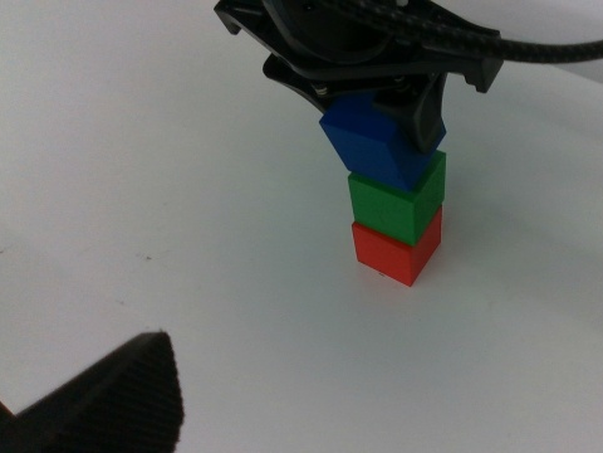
(1) In the gripper's own frame, what is the left/right and up/down move toward the blue cube at pixel (374, 144)?
Solution: left 0.9 centimetres; up 0.8 centimetres
(2) By how much should the gripper move forward to bring its tips level with the blue cube at pixel (374, 144)?
Solution: 20.7 centimetres
(3) Give me the fingertip distance to the green cube at pixel (397, 199).
Solution: 25.4 centimetres
